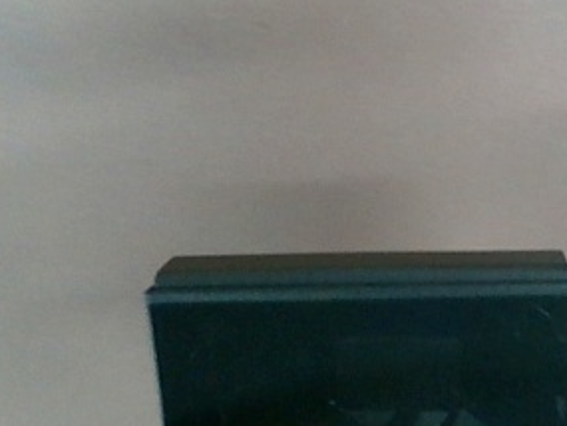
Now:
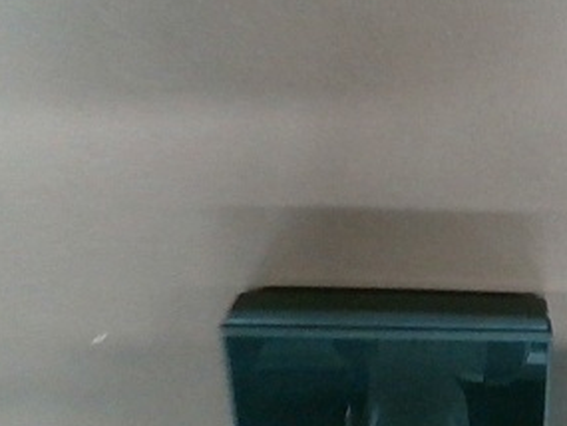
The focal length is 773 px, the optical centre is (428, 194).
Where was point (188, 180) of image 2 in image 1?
out of view
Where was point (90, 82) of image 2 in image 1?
out of view
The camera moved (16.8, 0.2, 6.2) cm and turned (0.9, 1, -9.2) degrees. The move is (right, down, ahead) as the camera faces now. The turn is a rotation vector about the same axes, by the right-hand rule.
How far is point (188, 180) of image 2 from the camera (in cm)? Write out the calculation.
In image 1: out of view, so can't triangulate
Estimated depth ≈ 17.1 cm
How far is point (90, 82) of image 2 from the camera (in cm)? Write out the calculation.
In image 1: out of view, so can't triangulate
Estimated depth ≈ 16.5 cm
